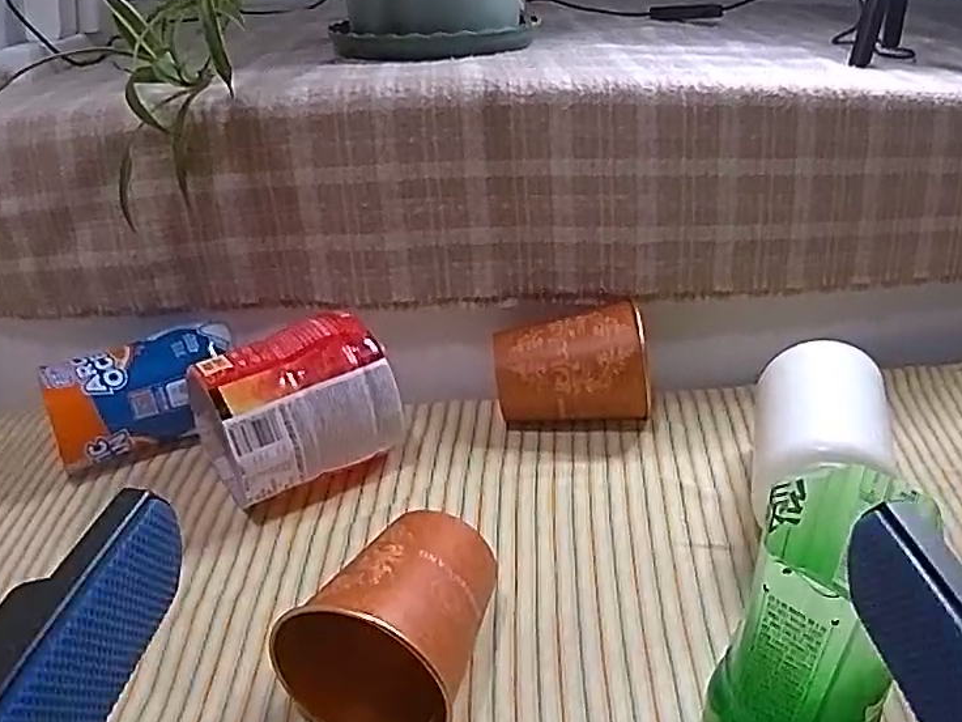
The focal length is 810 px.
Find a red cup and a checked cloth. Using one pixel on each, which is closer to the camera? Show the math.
Red cup: at (297, 410), depth ≈ 38.6 cm
Checked cloth: at (532, 168), depth ≈ 45.5 cm
Comparison: 38.6 < 45.5
Answer: red cup
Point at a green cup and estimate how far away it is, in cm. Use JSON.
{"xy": [807, 665], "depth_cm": 20.9}
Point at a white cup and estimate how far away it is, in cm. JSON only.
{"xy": [822, 416], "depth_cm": 35.6}
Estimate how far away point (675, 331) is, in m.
0.502
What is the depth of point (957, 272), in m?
0.499
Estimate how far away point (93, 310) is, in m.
0.474
